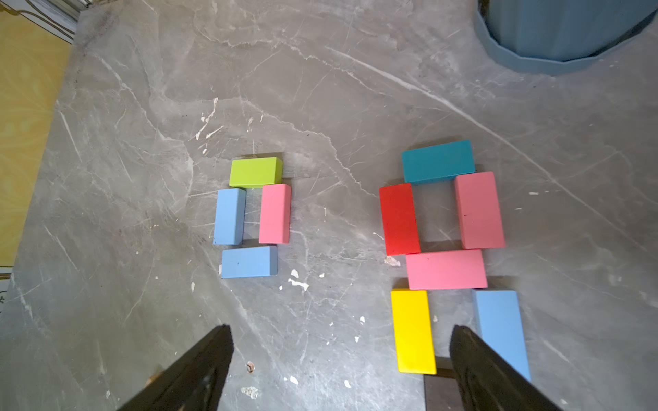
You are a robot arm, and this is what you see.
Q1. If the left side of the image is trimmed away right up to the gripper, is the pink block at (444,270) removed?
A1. No.

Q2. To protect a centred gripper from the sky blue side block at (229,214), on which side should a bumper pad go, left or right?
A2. Left.

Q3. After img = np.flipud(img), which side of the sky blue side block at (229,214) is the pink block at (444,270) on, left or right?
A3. Right.

